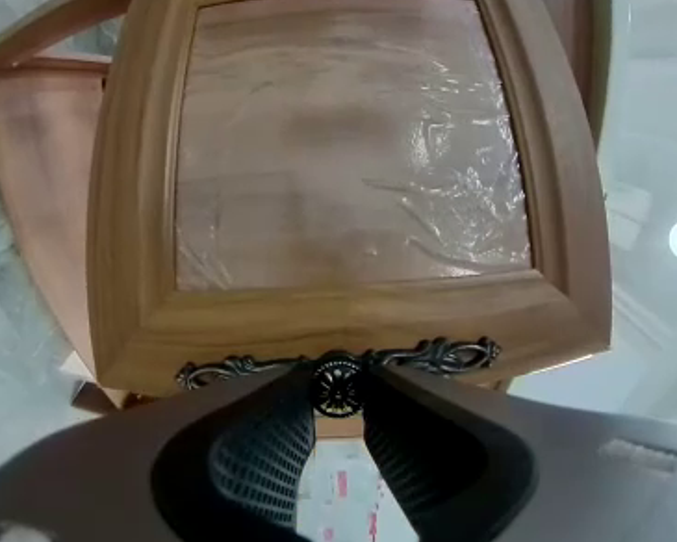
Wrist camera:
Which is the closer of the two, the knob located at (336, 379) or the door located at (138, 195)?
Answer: knob
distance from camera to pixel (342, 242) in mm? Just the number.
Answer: 134
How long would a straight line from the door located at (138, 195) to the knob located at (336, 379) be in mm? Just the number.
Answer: 135
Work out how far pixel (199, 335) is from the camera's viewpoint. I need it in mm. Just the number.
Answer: 131
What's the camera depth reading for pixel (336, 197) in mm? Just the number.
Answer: 133
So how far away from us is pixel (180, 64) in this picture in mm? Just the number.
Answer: 123
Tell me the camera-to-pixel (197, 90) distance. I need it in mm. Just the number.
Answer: 127
